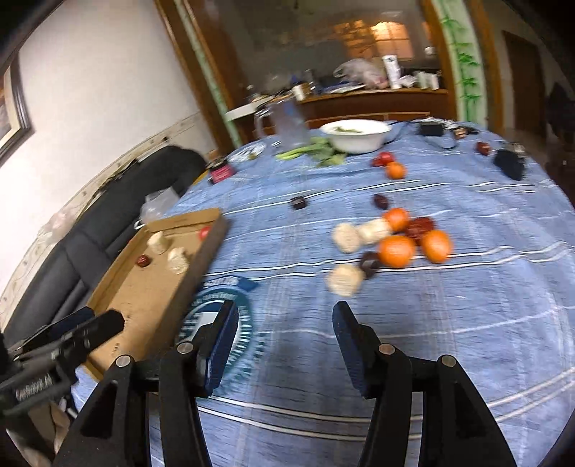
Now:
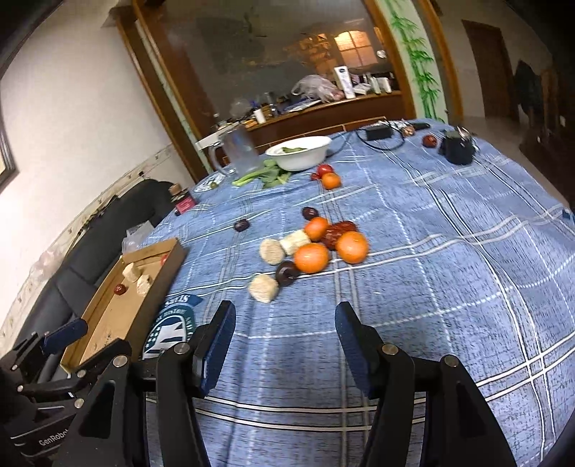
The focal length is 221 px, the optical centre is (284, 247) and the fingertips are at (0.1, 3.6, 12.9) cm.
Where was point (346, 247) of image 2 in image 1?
[434, 245]
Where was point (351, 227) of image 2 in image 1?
[430, 224]
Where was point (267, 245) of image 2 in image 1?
[343, 230]
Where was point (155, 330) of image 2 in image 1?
[192, 316]
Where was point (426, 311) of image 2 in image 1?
[500, 320]
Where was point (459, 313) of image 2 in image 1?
[524, 324]
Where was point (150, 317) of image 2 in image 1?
[185, 300]
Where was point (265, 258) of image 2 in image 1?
[340, 245]
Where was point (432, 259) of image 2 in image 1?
[501, 270]
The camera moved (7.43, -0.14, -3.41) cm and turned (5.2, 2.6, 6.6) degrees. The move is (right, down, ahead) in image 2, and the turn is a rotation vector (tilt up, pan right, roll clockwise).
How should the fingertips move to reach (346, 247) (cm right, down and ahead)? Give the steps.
Match in image 1: (434, 245)
Lens distortion: too large to triangulate
Depth by eye ≈ 21.8 cm
Right of the camera ≈ 6.4 cm
Down from the camera ≈ 0.0 cm
From the fingertips = (right, down, depth) - fingertips = (6.4, 0.0, 21.8) - (0.1, 3.6, 12.9) = (6.3, -3.6, 8.9) cm
Between the fingers? no
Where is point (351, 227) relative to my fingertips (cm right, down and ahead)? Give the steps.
Match in image 1: (430, 224)
Lens distortion: too large to triangulate
Depth by eye ≈ 24.8 cm
Right of the camera ≈ 7.8 cm
Down from the camera ≈ -2.4 cm
From the fingertips = (right, down, depth) - fingertips = (7.8, -2.4, 24.8) - (0.1, 3.6, 12.9) = (7.7, -6.0, 11.9) cm
Between the fingers? no
